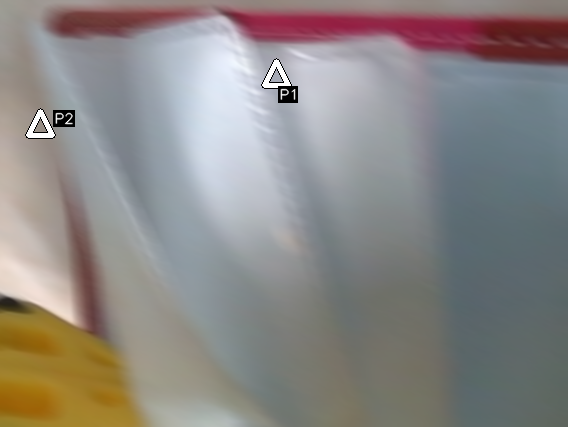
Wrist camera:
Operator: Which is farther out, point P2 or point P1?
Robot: point P2
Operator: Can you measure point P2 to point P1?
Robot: roughly 104 mm
